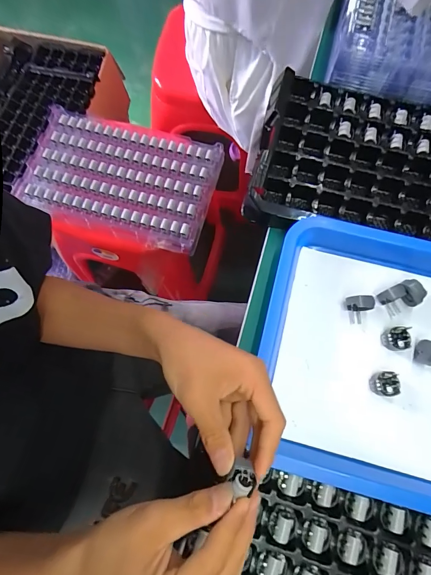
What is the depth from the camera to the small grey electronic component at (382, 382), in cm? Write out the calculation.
Opposite edges: (368, 384), (400, 384)
Actual size parallel to the image plane ≈ 3.3 cm
Size in the image = 400 - 368 = 32 px
Focal length ≈ 340 px
Distance from the camera = focal length · actual size / size in the image = 340 · 3.3 / 32 = 35.1 cm
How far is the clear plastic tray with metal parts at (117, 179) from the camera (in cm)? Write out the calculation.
Opposite edges: (33, 152), (209, 204)
Actual size parallel to the image plane ≈ 37.0 cm
Size in the image = √((209 - 33)² + (204 - 152)²) = 184 px
Distance from the camera = focal length · actual size / size in the image = 340 · 37.0 / 184 = 68.4 cm
